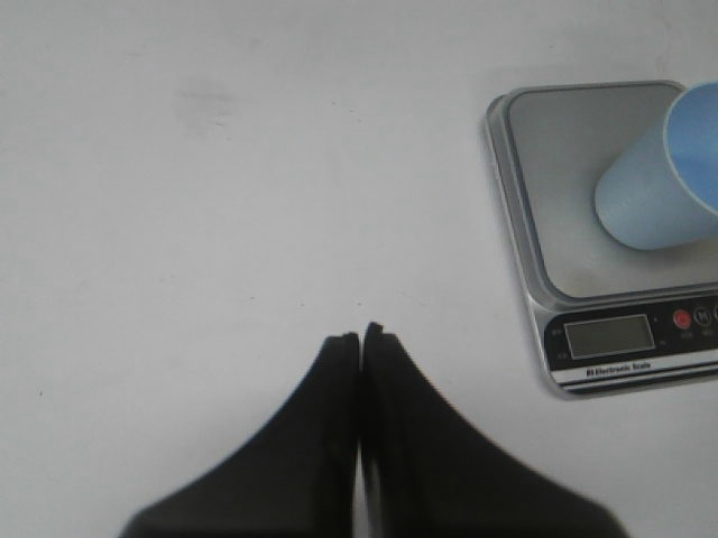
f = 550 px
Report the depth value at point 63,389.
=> 30.5 cm
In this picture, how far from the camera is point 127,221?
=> 33.8 cm
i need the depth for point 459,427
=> 8.1 cm
